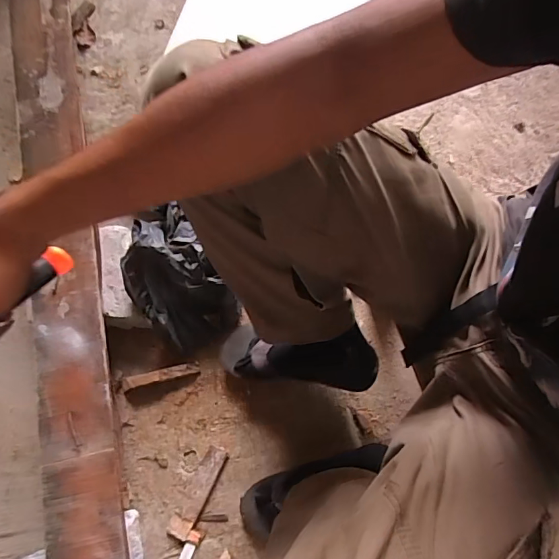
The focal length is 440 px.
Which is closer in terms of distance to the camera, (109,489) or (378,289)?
(378,289)

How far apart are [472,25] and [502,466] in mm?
330

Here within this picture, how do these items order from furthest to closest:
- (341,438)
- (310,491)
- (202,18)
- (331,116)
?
(202,18) → (341,438) → (310,491) → (331,116)

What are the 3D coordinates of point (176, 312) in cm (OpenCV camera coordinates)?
(-17.2, 6.2, 78.2)

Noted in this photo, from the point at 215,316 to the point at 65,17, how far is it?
0.66 m

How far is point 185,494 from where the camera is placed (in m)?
0.74

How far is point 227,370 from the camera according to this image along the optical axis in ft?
2.53

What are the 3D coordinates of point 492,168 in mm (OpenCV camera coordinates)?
(448, -229, 891)

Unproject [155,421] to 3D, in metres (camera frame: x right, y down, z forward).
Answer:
(-0.218, 0.260, 0.798)

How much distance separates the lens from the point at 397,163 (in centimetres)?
41.3

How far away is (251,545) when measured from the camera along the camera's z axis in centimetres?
69.7

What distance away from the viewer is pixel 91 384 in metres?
0.74

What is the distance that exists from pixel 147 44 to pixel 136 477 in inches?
35.57

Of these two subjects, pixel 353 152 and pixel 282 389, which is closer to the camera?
pixel 353 152

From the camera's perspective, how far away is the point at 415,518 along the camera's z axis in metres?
0.30

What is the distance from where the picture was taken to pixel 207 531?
72.0cm

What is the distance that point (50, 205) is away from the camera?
33.4 cm

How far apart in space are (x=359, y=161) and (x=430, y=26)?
0.15m

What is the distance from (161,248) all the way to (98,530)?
1.466 feet

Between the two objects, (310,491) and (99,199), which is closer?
(99,199)

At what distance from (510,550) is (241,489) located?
0.53 metres

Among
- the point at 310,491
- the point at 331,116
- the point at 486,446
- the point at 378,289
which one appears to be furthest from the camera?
the point at 310,491

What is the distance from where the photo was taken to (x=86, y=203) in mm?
342
